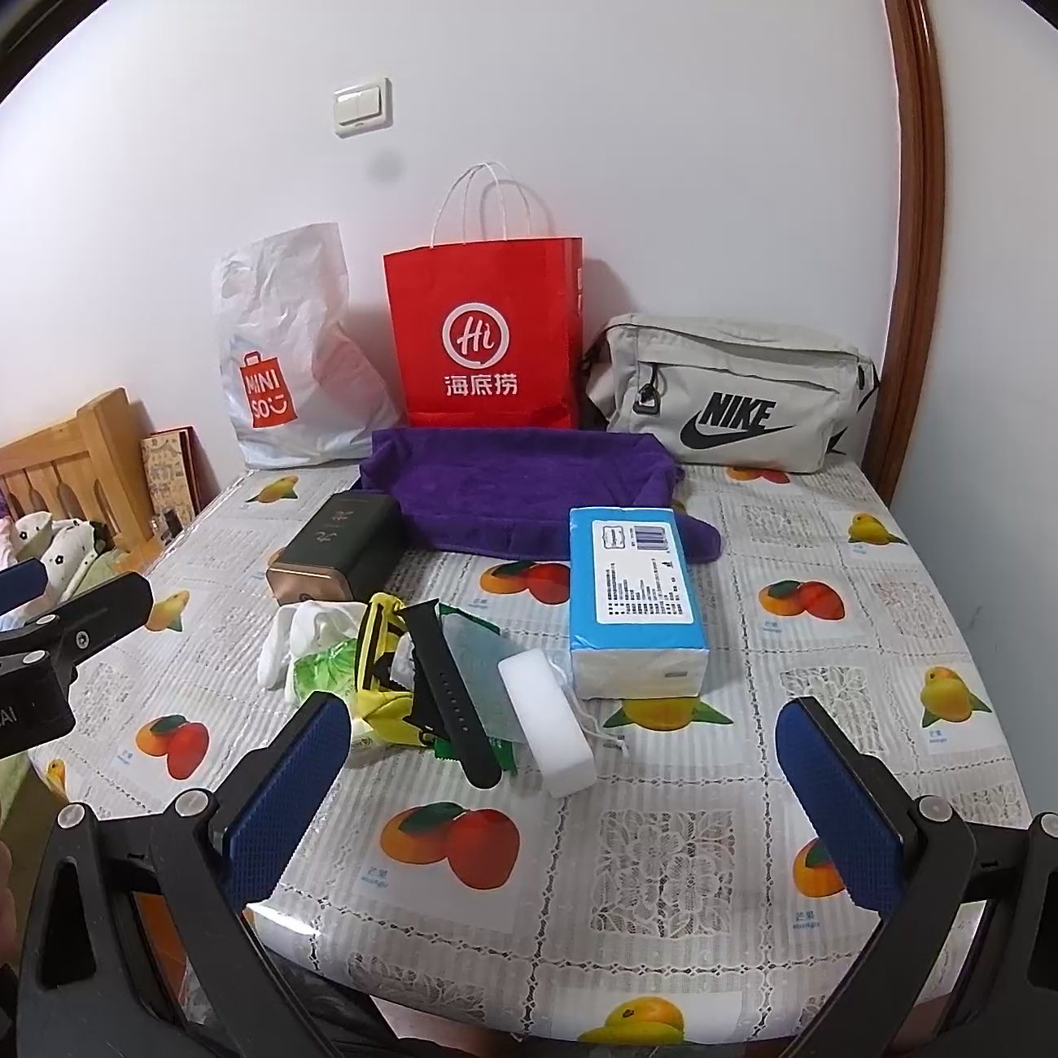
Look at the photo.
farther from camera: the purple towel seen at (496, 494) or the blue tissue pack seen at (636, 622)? The purple towel is deeper.
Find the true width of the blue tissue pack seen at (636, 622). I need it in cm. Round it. About 9 cm.
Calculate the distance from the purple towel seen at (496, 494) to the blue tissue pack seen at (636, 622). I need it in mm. I get 288 mm.
